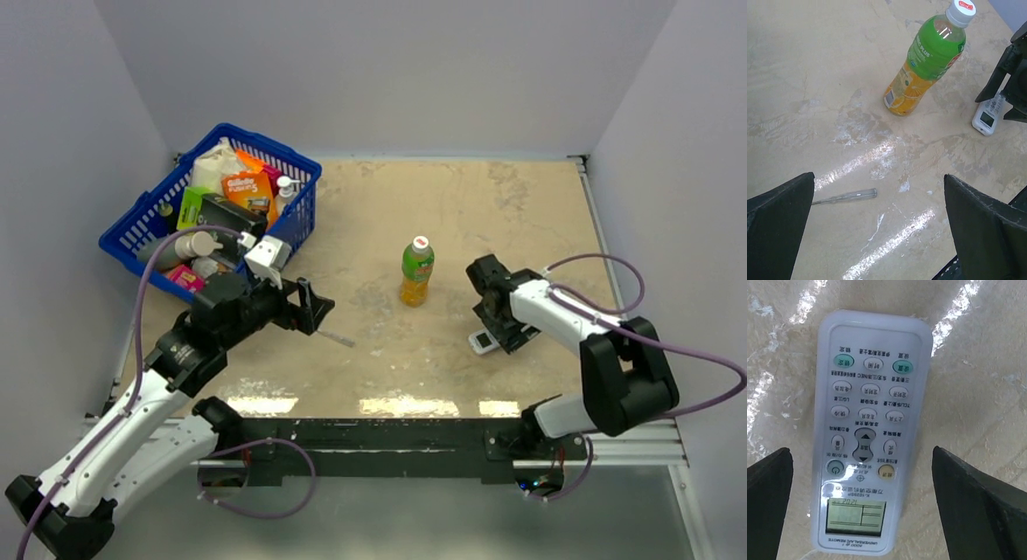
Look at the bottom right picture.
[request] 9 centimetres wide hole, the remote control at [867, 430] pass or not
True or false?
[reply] true
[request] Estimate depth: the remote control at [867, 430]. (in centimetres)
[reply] 13.8 centimetres
